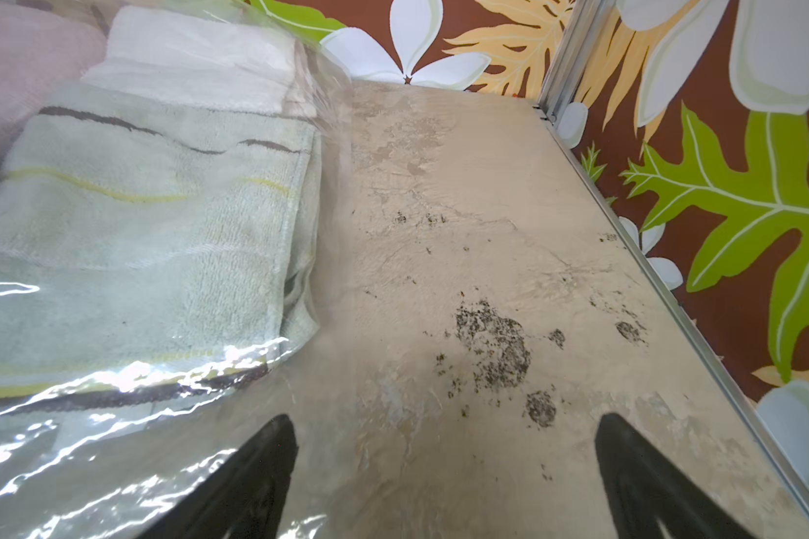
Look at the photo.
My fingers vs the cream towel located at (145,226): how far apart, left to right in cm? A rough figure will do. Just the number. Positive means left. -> 16
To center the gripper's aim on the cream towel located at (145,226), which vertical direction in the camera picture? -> up
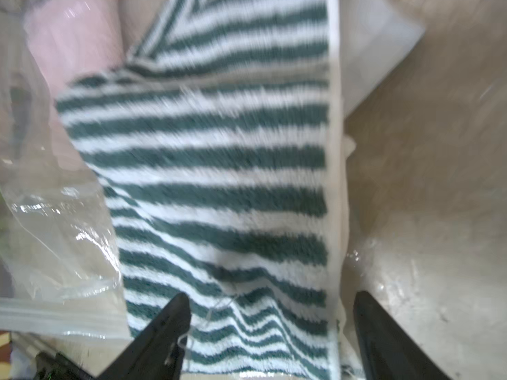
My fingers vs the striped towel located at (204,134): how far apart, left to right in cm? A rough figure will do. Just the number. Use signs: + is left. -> 3
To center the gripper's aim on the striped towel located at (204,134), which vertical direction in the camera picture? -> up
